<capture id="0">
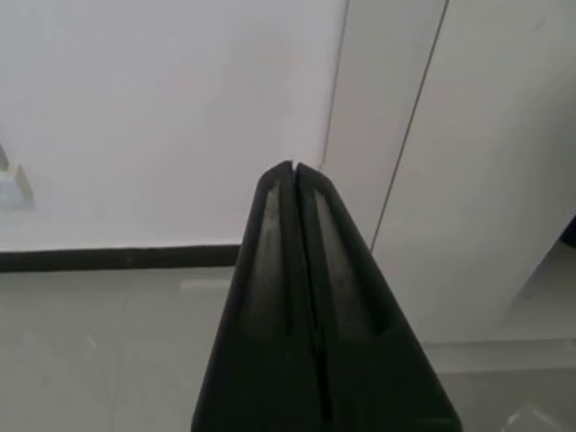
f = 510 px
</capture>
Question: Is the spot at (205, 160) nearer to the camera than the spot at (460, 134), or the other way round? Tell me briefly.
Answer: The spot at (460, 134) is closer to the camera.

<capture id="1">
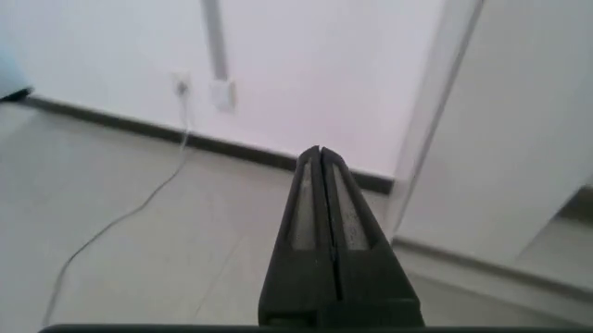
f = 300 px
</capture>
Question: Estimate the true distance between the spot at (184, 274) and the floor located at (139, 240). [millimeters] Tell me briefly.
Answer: I'd say 167mm.

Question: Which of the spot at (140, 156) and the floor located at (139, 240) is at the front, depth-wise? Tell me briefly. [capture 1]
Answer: The floor located at (139, 240) sits closer.

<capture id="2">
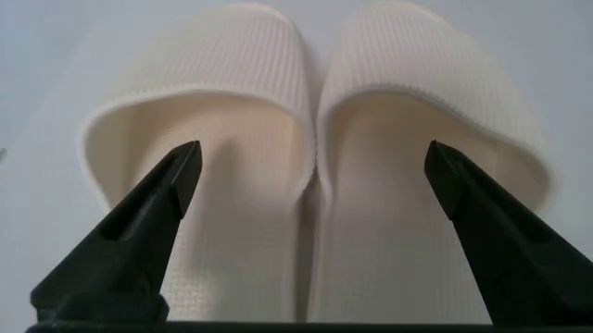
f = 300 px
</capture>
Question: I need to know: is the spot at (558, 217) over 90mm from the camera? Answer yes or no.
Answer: yes

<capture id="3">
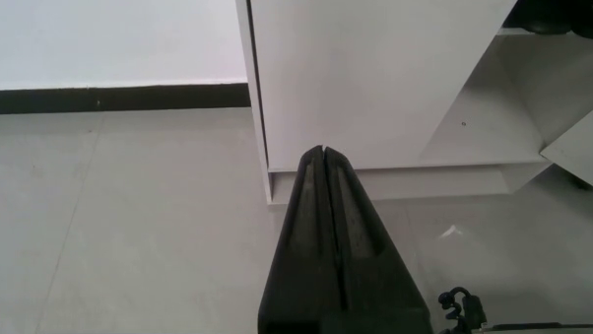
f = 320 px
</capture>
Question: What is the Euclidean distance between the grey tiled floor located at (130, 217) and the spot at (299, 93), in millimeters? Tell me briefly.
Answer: Best guess: 390mm.

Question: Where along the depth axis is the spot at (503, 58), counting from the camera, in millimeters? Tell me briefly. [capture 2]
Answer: 206mm.

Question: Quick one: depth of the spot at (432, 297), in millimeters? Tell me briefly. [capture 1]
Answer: It's about 660mm away.

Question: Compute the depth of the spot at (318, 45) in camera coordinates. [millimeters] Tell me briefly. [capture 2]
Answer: Its depth is about 197mm.

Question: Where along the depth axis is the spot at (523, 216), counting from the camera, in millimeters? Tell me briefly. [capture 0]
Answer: It's 564mm away.

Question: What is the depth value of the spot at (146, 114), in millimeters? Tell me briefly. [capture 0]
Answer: It's roughly 699mm from the lens.

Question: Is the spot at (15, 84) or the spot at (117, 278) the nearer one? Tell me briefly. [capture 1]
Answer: The spot at (117, 278), it seems.

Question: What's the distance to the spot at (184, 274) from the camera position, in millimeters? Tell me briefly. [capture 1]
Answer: That's 699mm.

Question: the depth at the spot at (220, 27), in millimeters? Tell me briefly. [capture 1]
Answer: Its depth is about 722mm.

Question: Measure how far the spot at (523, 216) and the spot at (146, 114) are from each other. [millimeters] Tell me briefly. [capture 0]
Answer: About 495mm apart.

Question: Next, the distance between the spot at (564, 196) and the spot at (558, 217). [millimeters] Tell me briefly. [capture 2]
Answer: ~15mm

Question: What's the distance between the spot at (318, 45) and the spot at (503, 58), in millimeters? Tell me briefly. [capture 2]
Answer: Close to 128mm.

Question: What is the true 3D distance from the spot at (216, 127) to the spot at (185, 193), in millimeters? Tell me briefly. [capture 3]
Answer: ~152mm

